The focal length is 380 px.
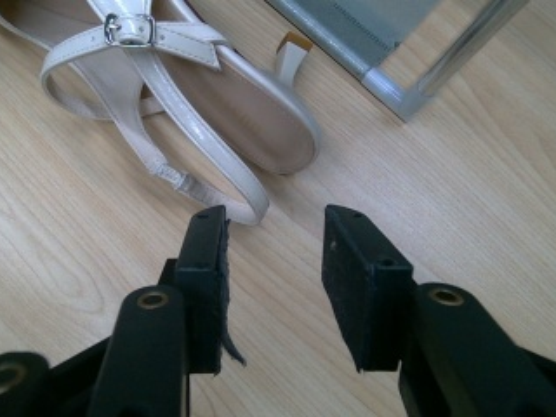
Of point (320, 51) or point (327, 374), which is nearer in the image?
point (327, 374)

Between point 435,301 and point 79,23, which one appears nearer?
point 435,301

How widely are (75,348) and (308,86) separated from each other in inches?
7.32

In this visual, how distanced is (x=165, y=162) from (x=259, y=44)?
0.10 metres

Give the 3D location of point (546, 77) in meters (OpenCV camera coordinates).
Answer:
(0.161, -0.079, 0.242)

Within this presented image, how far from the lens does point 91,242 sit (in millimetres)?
186

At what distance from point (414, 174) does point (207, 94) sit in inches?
4.80

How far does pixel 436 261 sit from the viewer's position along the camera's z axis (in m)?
0.21

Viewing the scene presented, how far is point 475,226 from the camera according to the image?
218mm

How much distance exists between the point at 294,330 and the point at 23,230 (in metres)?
0.15

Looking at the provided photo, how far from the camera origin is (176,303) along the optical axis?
67 mm

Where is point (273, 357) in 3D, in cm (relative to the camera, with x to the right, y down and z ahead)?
(-0.3, 7.4, 19.0)

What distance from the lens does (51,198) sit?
0.19m

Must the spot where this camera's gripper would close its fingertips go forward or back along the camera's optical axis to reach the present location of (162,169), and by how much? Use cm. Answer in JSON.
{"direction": "forward", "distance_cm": 6.0}

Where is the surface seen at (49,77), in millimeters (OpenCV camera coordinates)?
(-101, -58, 158)

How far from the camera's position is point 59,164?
0.19 metres

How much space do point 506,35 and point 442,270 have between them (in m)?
0.15

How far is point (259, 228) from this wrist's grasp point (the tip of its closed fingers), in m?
0.09

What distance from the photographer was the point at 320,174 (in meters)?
0.21

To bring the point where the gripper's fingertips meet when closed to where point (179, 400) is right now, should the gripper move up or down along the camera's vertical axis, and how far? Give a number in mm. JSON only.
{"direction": "down", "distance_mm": 18}

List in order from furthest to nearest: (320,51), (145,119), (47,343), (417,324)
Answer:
(320,51) → (145,119) → (47,343) → (417,324)

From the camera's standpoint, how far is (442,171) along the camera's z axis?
0.725 feet

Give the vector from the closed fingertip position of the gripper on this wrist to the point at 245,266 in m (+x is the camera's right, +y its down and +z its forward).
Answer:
(-0.016, 0.024, 0.083)

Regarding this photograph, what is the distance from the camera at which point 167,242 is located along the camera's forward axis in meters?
0.19

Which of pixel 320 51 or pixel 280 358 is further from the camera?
pixel 320 51

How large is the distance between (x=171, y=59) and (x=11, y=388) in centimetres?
14.5

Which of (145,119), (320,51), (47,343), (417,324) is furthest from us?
(320,51)
